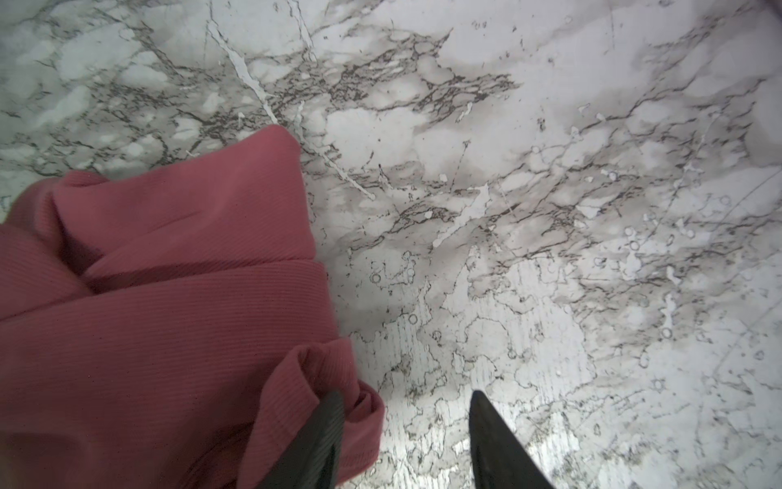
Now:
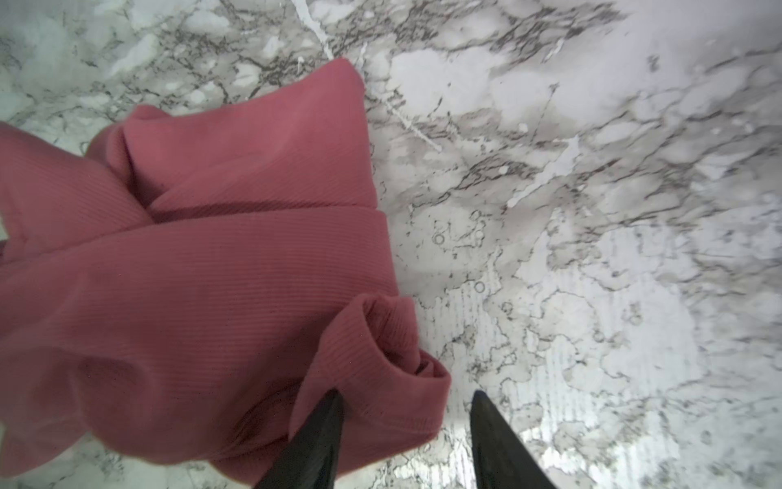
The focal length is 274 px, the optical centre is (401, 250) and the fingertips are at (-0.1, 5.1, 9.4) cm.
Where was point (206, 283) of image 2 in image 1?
[144, 351]
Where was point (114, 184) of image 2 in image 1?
[44, 255]
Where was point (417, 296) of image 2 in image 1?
[358, 332]
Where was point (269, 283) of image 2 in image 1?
[208, 343]
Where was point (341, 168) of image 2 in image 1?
[279, 225]
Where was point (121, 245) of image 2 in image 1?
[53, 322]
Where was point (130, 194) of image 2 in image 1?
[62, 263]
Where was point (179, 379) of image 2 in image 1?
[117, 447]
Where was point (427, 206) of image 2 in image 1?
[364, 249]
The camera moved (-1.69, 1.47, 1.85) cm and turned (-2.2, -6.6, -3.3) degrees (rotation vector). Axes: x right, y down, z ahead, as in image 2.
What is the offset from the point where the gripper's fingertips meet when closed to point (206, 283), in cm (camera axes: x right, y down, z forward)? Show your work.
In image 1: (144, 351)
Lens distortion: small, but non-square pixels can throw off triangulation
Estimated depth ≈ 9.2 cm
Right of the camera = (x − centre x) × depth / focal length = (206 − 401) × 9.2 / 274 = -6.5 cm
Down from the camera = (y − centre y) × depth / focal length = (283 − 250) × 9.2 / 274 = 1.1 cm
Offset = (right, down, depth) − fingertips = (-6.5, 1.1, 9.2) − (-0.1, 5.1, 9.4) = (-6.4, -4.0, -0.2) cm
Between the fingers? no
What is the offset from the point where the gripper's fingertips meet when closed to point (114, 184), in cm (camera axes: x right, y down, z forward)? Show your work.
In image 1: (44, 255)
Lens distortion: small, but non-square pixels can throw off triangulation
Estimated depth ≈ 11.1 cm
Right of the camera ≈ -11.7 cm
Down from the camera ≈ -2.5 cm
Offset = (right, down, depth) − fingertips = (-11.7, -2.5, 11.1) − (-0.1, 5.1, 9.4) = (-11.6, -7.6, 1.7) cm
Between the fingers? no
